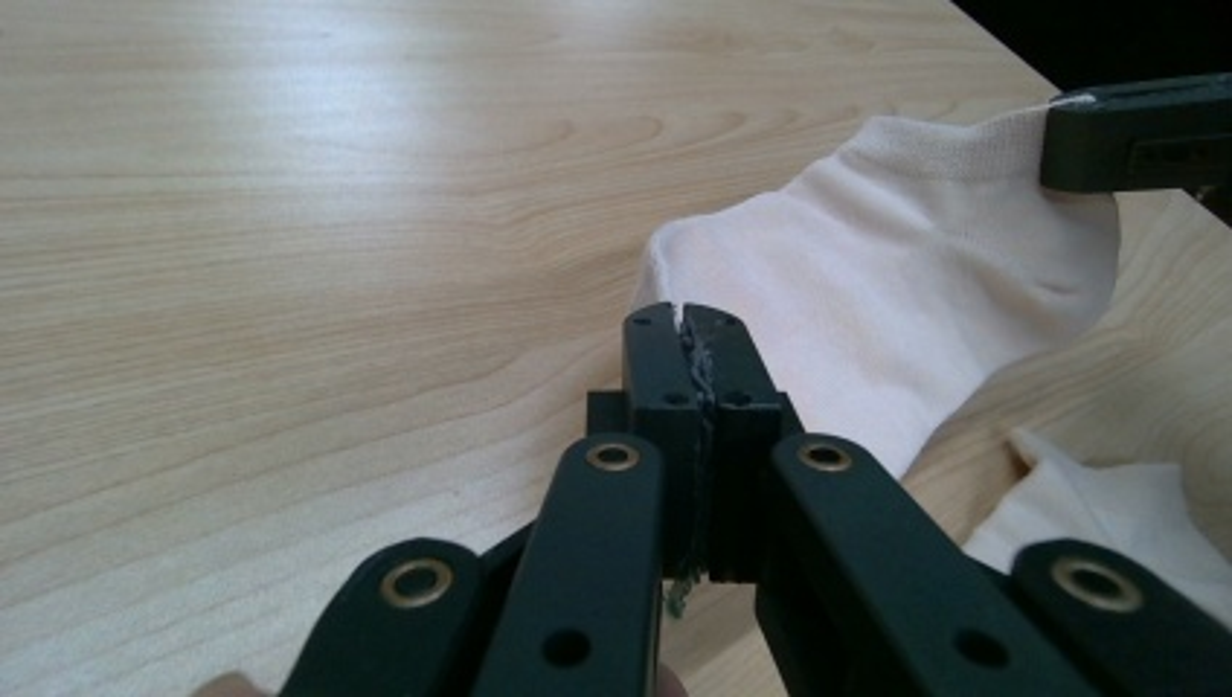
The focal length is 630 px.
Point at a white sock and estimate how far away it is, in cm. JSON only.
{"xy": [908, 268], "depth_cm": 18.7}
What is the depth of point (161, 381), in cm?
13.8
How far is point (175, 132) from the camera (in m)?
0.18
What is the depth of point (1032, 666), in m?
0.05
